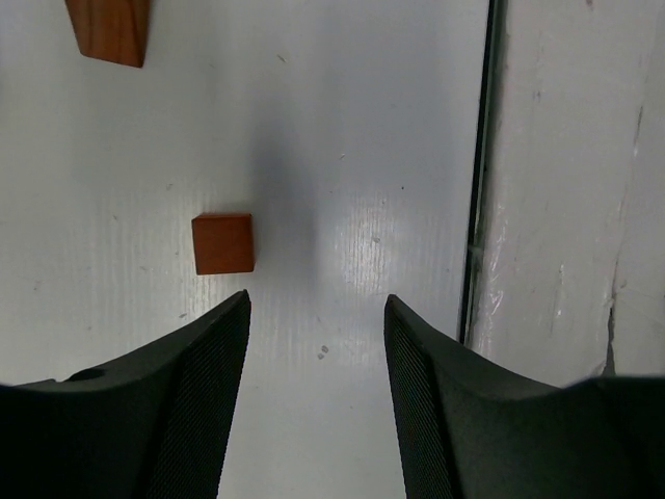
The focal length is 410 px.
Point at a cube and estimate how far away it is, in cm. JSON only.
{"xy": [222, 244], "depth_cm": 21.0}
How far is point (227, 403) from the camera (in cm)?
12.0
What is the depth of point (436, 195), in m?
0.233
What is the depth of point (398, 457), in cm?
26.6
